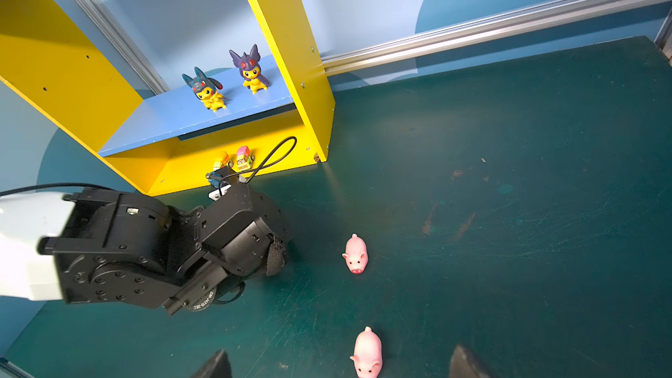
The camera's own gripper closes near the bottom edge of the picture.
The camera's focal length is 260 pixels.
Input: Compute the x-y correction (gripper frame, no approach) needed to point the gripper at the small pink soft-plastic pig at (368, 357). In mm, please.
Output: To line the gripper up with the small pink soft-plastic pig at (368, 357) in its own frame, it should move 39 millimetres to the right and 170 millimetres down.
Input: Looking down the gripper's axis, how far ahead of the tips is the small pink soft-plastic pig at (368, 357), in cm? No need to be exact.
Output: Something like 13 centimetres.
